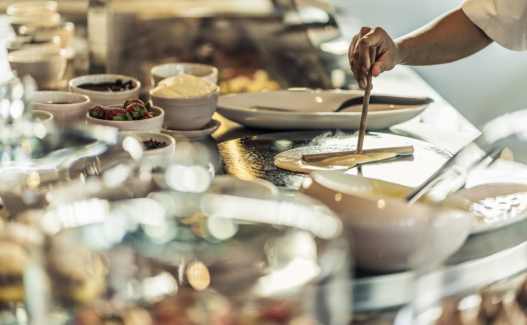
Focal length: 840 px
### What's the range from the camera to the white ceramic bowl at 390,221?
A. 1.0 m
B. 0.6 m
A

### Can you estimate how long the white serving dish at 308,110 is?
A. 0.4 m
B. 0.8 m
A

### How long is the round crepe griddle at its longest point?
0.4 m

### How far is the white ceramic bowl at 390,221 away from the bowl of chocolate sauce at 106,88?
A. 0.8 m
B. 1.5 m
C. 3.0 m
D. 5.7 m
A

